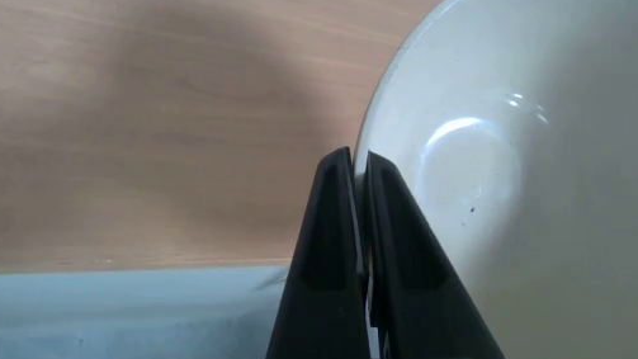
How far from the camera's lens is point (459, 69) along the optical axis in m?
0.15

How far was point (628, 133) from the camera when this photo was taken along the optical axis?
15.8 cm

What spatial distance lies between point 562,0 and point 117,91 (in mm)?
198

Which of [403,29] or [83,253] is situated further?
[403,29]

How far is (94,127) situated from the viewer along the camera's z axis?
0.650 ft

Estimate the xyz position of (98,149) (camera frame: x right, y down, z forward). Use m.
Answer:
(-0.103, -0.014, 0.195)

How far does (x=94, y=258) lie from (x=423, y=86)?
150mm

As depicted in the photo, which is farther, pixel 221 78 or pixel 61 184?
pixel 221 78

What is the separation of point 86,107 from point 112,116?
0.01 meters

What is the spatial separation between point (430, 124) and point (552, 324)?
8.9 cm

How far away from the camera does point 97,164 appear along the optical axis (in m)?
0.19

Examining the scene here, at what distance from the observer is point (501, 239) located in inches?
6.61

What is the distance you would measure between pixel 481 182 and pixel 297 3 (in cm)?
19.7

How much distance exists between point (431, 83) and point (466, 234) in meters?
0.06

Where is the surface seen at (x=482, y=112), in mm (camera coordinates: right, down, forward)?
(65, -27, 164)

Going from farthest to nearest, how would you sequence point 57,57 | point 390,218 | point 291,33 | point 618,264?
point 291,33, point 57,57, point 618,264, point 390,218

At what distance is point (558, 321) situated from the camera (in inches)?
6.07

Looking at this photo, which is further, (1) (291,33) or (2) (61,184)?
(1) (291,33)

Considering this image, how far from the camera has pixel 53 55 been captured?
8.04 inches

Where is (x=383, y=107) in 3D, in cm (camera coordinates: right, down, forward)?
(1.9, -2.1, 11.9)

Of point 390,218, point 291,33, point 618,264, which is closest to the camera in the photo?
point 390,218

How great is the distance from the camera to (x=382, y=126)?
0.13m

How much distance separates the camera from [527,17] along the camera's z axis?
5.47 inches
